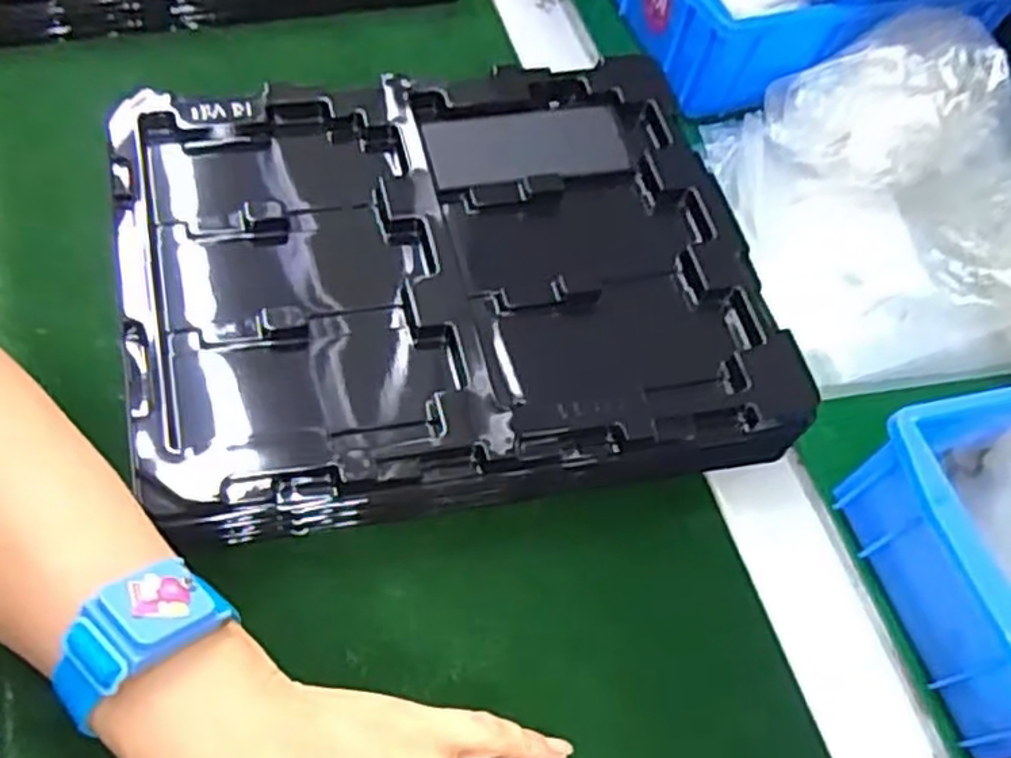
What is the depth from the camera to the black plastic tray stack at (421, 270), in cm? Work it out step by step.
Opposite edges: (127, 416), (808, 367)
True size across the line of sight ≈ 31.1 cm
Size in pixels = √((808 - 127)² + (416 - 367)²) = 683 px
Focal length ≈ 850 px
Depth = focal length × true size / size in pixels = 850 × 31.1 / 683 = 38.7 cm
